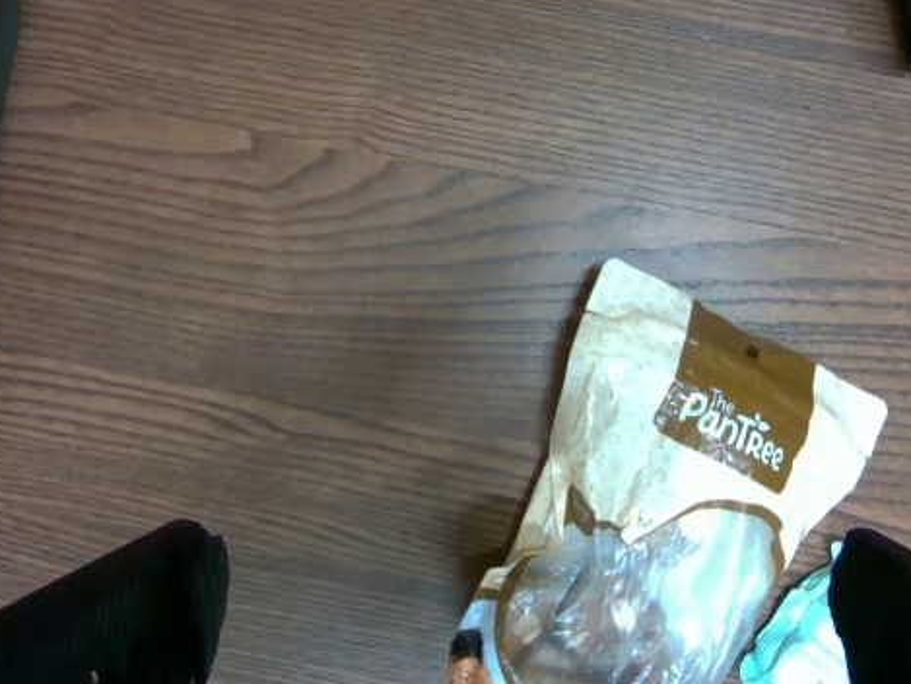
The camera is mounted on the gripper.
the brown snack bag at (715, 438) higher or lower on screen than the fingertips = higher
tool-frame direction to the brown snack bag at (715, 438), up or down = down
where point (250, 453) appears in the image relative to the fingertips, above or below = above
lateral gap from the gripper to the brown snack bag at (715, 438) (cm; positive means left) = -8.2
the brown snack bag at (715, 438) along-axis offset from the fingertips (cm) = 14.4
